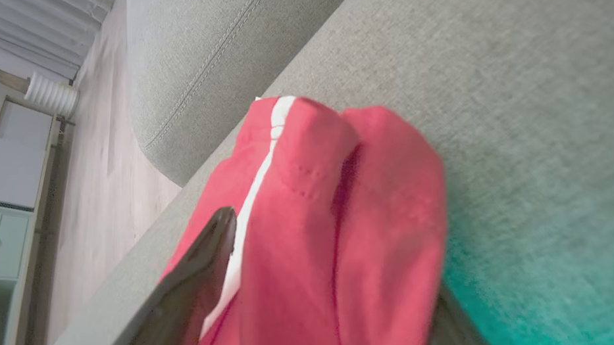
(1) depth from camera for the surface at (26,236)
[meters] Reply in plain English.
Solution: Somewhere near 1.83 m.
(2) Estimate how far from the lens the surface at (274,43) is. [meters] Reply in plain English.
Solution: About 0.34 m from the camera.
(3) I'm checking: the surface at (36,150) further than 5 m from the camera?
Solution: no
(4) Roughly how far is the surface at (26,236) from the surface at (274,43) in the actual scene in meters? Reply in plain English.
Solution: About 2.28 m, straight-line.
(5) How much more distant than the surface at (299,35) is the surface at (64,279) in meters? Reply in plain English.
Solution: Approximately 1.34 m.
(6) Depth to the surface at (10,254), please. [meters] Reply in plain English.
Solution: The depth is 1.72 m.
(7) Report the depth value at the surface at (97,188). [meters] Reply in plain English.
Solution: 1.68 m or so.
